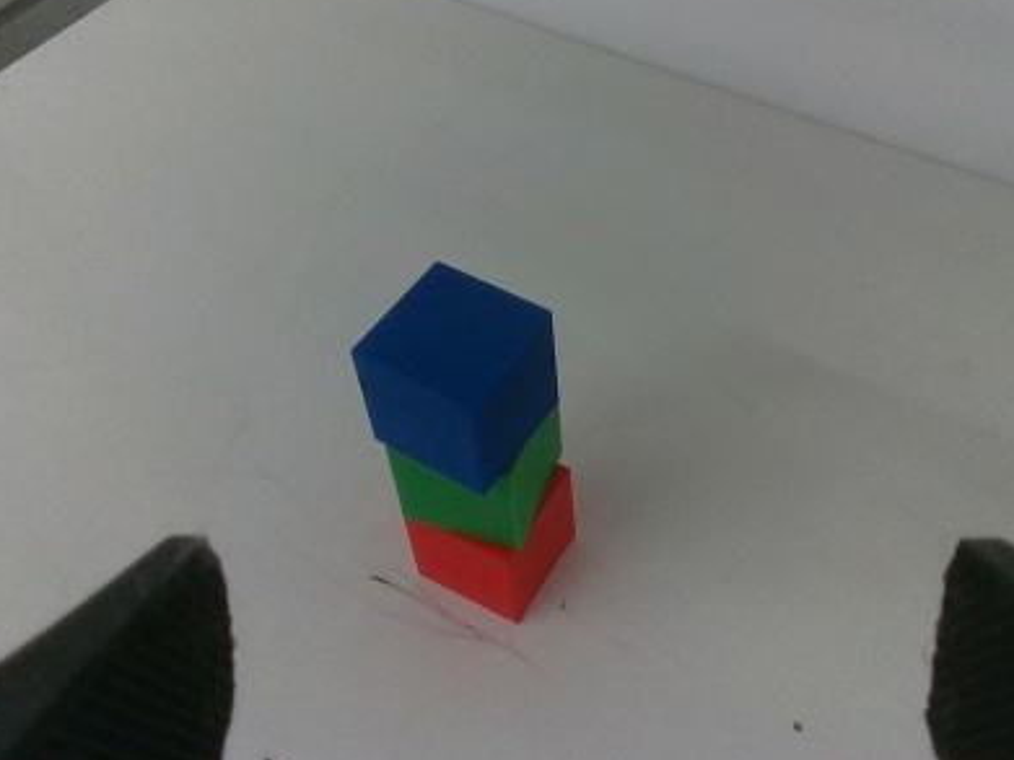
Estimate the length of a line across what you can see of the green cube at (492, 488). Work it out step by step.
Real size ≈ 6.2 cm
Endpoints: (402, 511), (550, 474)
Size in pixels = sqrt((550 - 402)^2 + (511 - 474)^2) = 153 px
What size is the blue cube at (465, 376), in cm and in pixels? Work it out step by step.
Real size ≈ 6.8 cm
Endpoints: (373, 327), (543, 418)
Size in pixels = sqrt((543 - 373)^2 + (418 - 327)^2) = 193 px
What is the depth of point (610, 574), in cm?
49.2
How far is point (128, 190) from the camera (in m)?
0.695
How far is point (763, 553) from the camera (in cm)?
49.3
